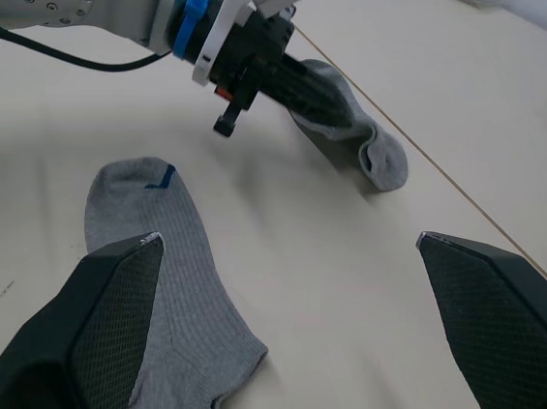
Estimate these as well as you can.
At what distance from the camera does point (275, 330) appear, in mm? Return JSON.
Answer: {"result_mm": 233}
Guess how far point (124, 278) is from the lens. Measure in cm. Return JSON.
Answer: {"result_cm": 7.5}
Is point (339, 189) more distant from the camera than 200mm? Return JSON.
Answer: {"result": true}
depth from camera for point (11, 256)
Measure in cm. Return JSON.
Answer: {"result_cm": 25.0}
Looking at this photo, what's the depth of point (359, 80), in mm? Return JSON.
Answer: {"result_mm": 466}
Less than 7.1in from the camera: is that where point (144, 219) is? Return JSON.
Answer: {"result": false}
